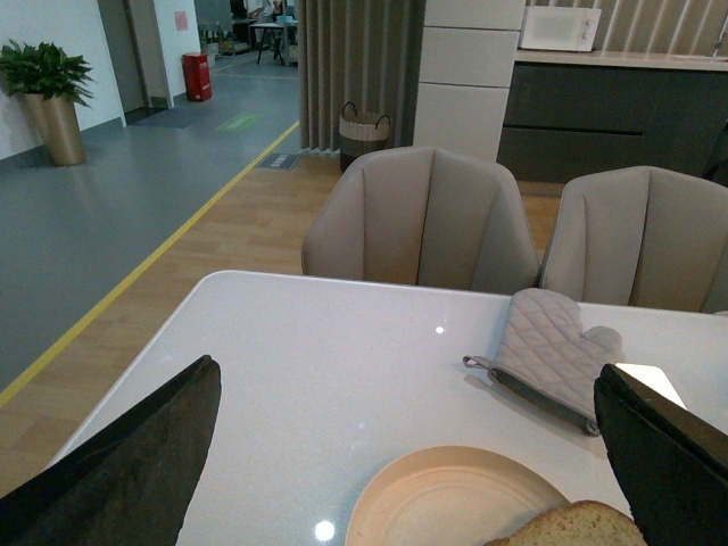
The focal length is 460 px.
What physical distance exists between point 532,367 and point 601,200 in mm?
454

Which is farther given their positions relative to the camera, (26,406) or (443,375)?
(26,406)

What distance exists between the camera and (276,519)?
43.3cm

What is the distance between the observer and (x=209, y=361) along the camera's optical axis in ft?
0.320

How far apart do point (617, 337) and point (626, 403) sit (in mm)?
635

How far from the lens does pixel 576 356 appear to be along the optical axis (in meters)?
0.603

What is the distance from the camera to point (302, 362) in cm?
63.0

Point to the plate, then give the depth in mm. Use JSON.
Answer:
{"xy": [445, 501], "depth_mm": 450}

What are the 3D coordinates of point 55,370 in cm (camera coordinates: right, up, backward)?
(-109.1, -32.2, -159.1)

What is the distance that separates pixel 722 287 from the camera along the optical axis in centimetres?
85.8

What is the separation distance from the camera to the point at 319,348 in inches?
25.89

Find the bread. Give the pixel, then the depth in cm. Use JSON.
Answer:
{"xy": [580, 524], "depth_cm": 38.3}

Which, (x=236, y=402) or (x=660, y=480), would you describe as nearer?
(x=660, y=480)

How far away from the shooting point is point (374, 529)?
1.360 ft

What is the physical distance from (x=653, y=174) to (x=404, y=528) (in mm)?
801

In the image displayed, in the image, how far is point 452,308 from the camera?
0.749 m

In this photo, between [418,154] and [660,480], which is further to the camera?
[418,154]

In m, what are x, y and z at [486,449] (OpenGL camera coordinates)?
(0.126, -0.175, -0.465)

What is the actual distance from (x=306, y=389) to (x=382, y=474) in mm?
176
